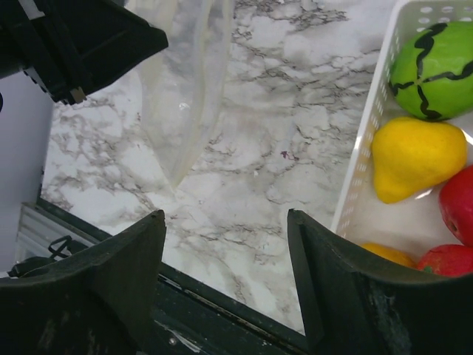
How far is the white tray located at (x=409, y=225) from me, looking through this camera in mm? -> 297mm.
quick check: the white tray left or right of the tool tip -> Right.
